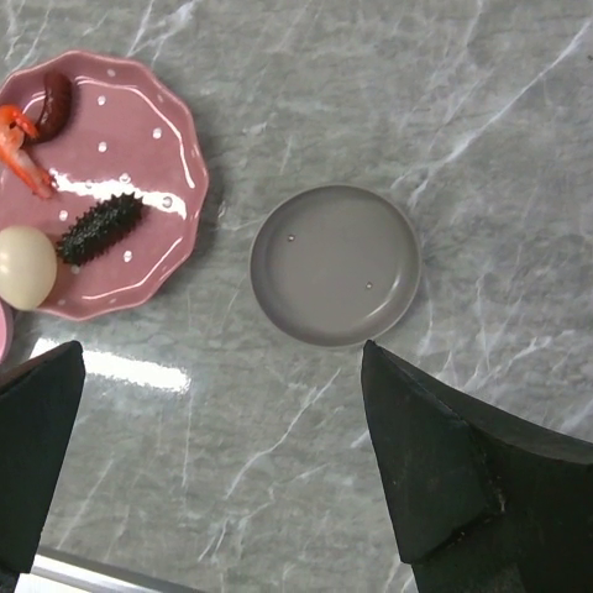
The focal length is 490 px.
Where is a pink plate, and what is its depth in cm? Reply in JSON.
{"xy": [126, 141], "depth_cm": 36.0}
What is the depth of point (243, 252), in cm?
35.8
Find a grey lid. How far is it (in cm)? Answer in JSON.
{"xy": [335, 262], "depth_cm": 33.9}
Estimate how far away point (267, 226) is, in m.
0.32
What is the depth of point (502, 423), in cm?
8.5
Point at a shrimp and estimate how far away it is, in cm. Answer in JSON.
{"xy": [9, 124], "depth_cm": 35.8}
